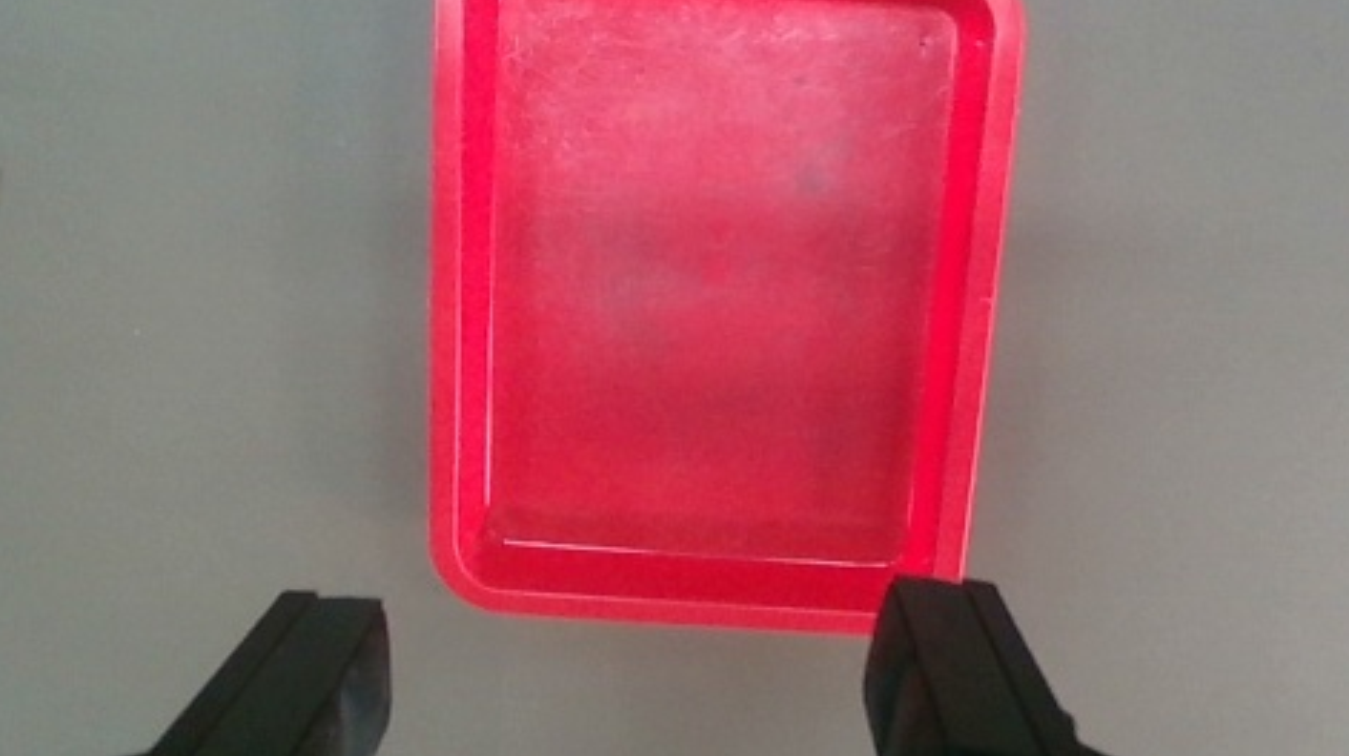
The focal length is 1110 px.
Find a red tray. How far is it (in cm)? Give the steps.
Pixel: (723, 153)
Endpoints: (435, 264), (992, 298)
Apparent size = √((992 − 435)² + (298 − 264)²) = 558 px
True size ≈ 26.2 cm
Depth = focal length × true size ÷ apparent size = 1110 × 26.2 ÷ 558 = 52.1 cm
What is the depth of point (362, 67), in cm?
53.2
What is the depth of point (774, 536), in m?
0.575
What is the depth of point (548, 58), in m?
0.528
